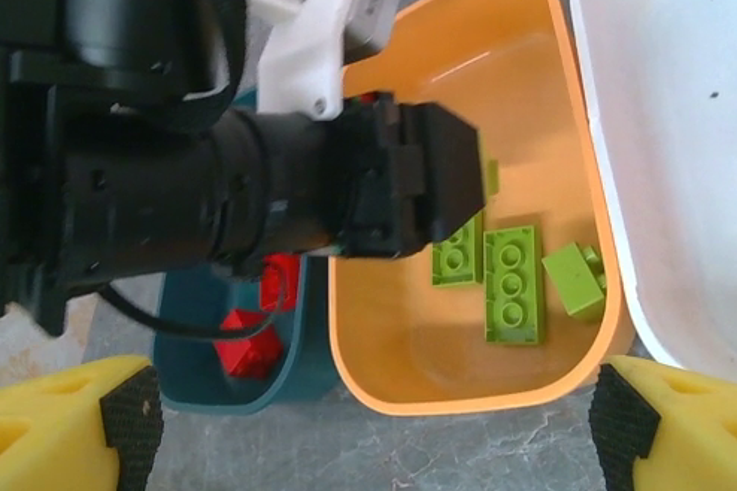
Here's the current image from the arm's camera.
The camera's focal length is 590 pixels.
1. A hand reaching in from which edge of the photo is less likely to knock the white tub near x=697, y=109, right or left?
Left
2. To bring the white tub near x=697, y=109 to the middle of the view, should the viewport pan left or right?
Right
